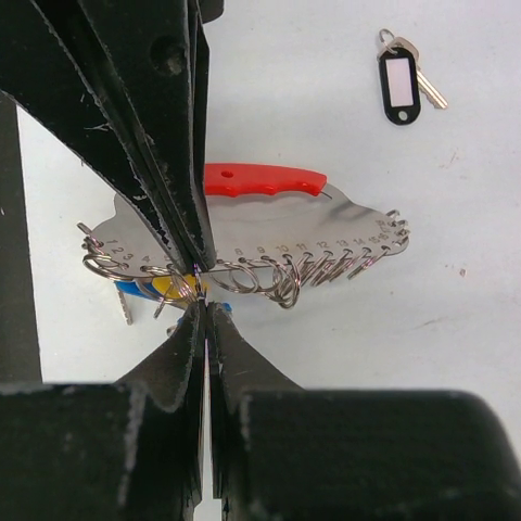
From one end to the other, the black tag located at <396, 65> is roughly 4.7 centimetres.
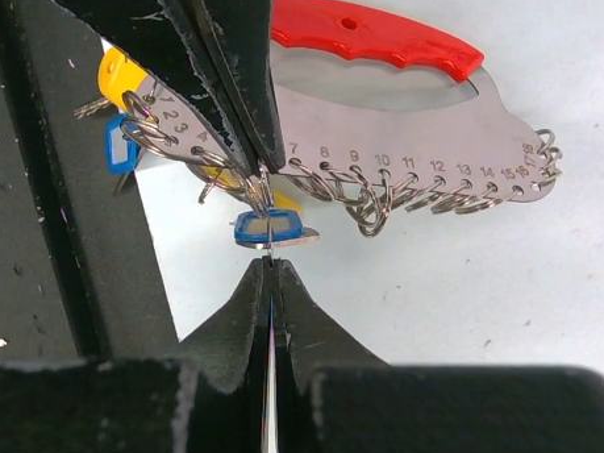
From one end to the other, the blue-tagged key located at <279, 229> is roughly 2.2 centimetres.
